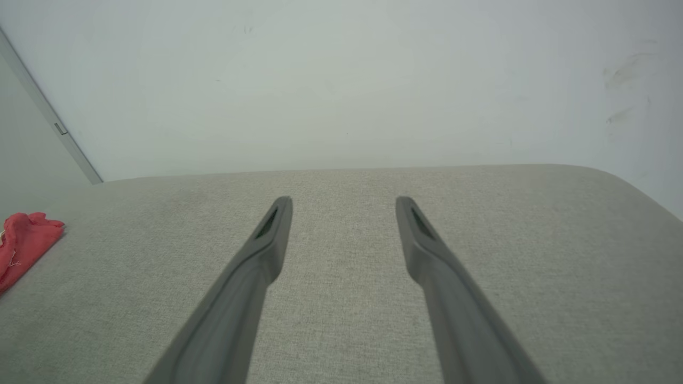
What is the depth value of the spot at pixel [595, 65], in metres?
0.470 m
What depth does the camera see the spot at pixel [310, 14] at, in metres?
0.499 m
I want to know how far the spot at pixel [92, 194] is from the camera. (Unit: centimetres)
54.0 cm
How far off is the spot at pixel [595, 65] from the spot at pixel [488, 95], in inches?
7.8 in
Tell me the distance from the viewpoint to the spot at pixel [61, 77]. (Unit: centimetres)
64.7 cm
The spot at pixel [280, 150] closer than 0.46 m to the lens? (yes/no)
no
